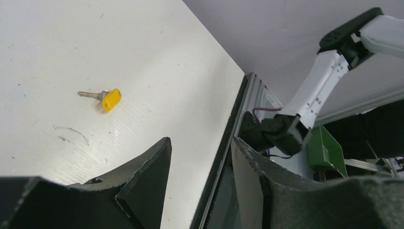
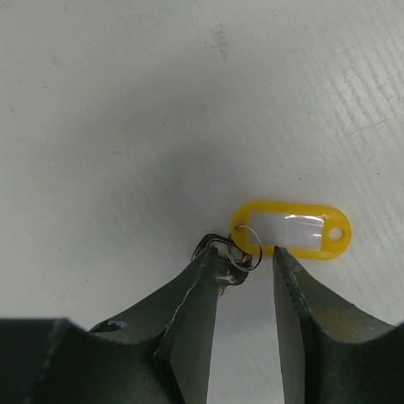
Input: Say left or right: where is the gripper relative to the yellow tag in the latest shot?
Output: left
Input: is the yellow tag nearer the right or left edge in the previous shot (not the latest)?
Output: left
